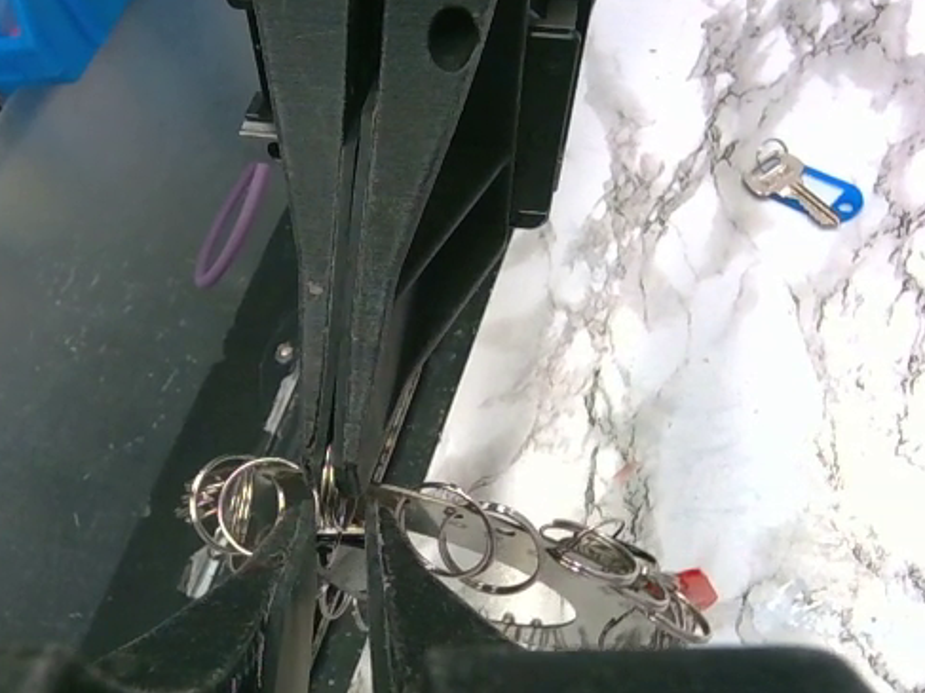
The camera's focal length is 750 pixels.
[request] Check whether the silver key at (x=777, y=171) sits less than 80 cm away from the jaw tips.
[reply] yes
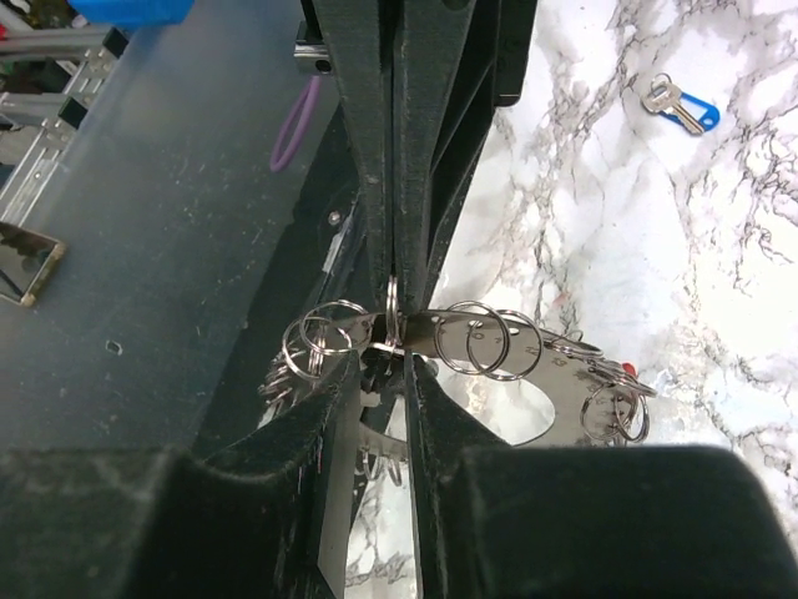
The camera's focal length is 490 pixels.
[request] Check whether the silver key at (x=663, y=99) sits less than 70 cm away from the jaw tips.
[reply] yes
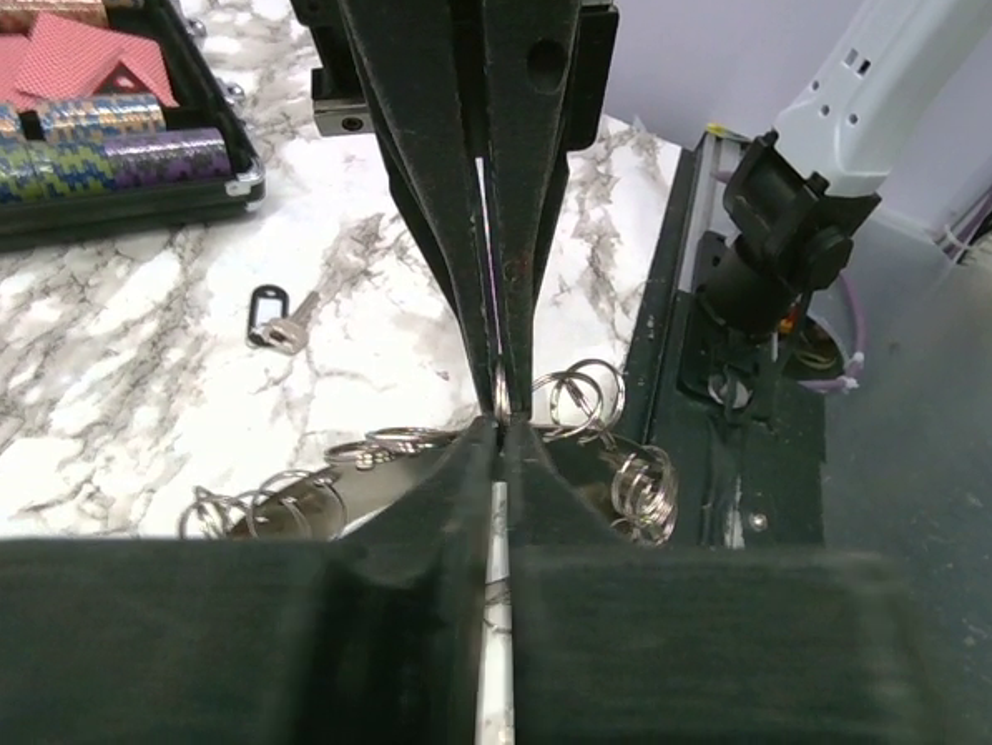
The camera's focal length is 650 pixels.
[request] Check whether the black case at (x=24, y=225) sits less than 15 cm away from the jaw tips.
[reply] no
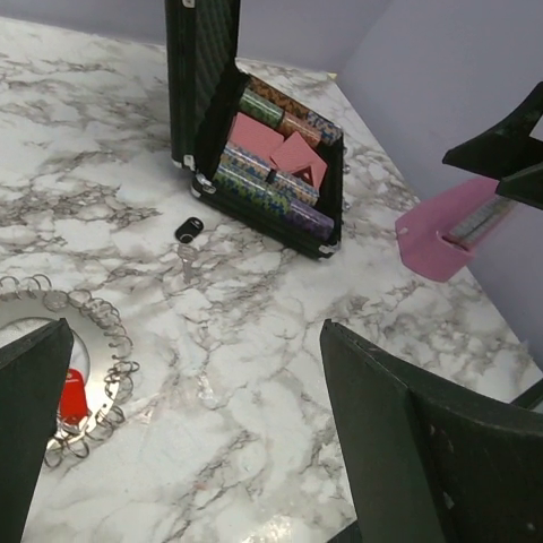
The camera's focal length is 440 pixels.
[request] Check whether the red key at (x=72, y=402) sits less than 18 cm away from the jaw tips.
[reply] no
